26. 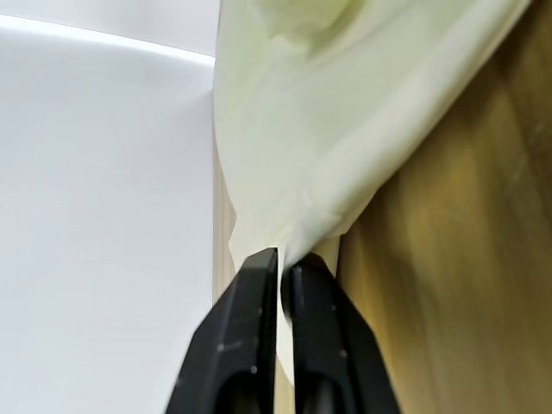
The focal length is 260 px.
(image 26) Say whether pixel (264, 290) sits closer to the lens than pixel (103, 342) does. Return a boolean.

True

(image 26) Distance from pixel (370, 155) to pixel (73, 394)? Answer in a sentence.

As the crow flies, pixel (73, 394) to pixel (370, 155) is 0.660 m.

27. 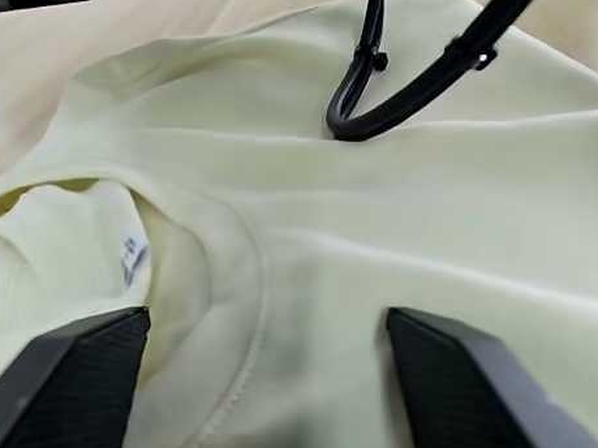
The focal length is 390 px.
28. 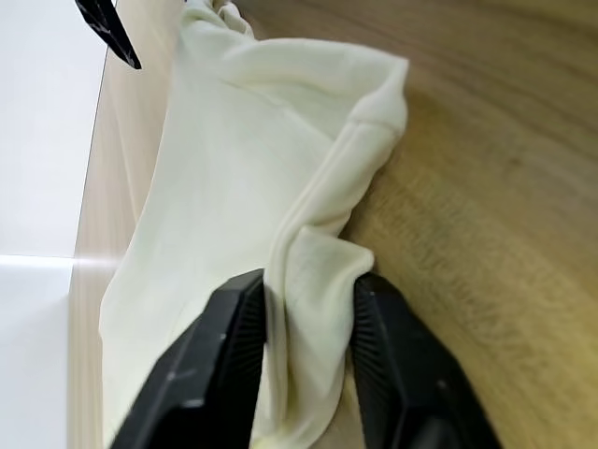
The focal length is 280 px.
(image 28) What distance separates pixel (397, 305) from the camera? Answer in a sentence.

By my estimate, pixel (397, 305) is 0.070 m from the camera.

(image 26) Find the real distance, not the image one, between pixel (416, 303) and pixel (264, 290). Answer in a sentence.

Taking depth into account, pixel (416, 303) and pixel (264, 290) are 0.056 m apart.

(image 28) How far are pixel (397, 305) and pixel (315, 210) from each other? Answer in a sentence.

Measured in 3D, the distance from pixel (397, 305) to pixel (315, 210) is 0.035 m.

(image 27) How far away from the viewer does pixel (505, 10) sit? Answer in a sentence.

The estimated depth of pixel (505, 10) from the camera is 0.124 m.

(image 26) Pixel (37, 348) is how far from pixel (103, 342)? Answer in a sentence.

The distance from pixel (103, 342) to pixel (37, 348) is 0.106 m.

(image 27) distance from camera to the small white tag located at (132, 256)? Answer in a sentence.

The distance from the camera to the small white tag located at (132, 256) is 0.122 m.

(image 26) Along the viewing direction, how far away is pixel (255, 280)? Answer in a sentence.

From where the picture was taken, pixel (255, 280) is about 0.070 m away.

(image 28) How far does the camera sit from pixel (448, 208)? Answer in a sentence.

Relative to the camera, pixel (448, 208) sits at a depth of 0.080 m.

